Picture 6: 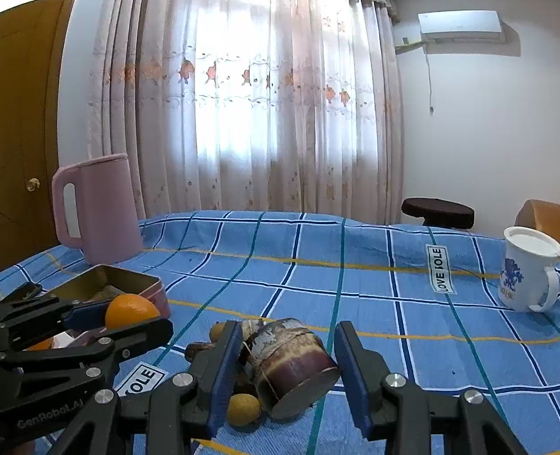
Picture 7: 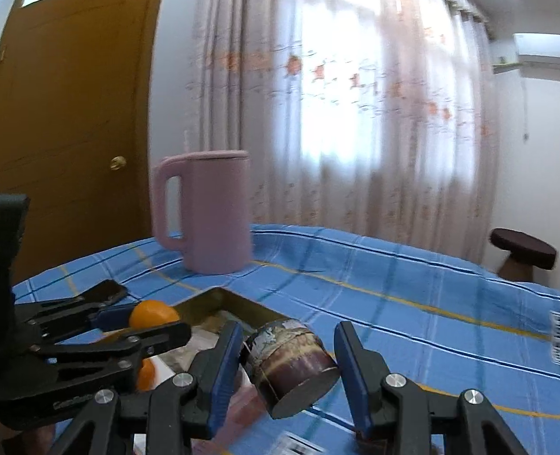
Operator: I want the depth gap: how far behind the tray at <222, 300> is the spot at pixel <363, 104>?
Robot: About 90.2 cm.
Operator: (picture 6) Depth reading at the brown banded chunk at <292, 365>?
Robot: 8.6 cm, roughly.
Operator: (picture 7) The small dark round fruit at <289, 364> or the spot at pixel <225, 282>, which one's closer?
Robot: Going with the small dark round fruit at <289, 364>.
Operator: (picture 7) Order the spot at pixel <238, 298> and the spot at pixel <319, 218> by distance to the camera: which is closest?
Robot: The nearer one is the spot at pixel <238, 298>.
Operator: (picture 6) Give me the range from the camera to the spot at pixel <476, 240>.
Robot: About 36.4 cm.
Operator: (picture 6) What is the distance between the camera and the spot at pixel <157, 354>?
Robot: Estimated at 22.4 cm.
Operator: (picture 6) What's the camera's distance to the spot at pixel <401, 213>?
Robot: Somewhere near 236.1 cm.
